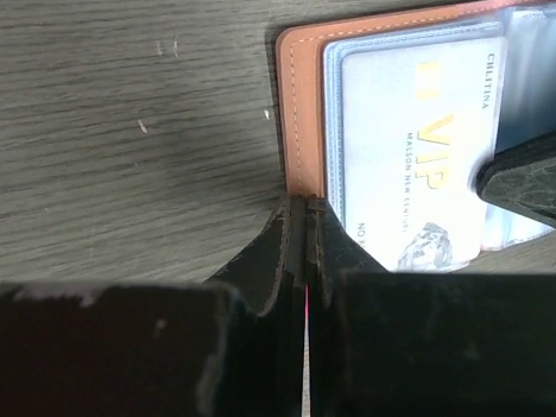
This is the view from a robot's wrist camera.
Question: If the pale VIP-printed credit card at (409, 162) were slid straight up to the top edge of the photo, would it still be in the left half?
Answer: No.

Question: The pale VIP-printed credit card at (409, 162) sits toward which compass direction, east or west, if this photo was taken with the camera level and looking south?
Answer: West.

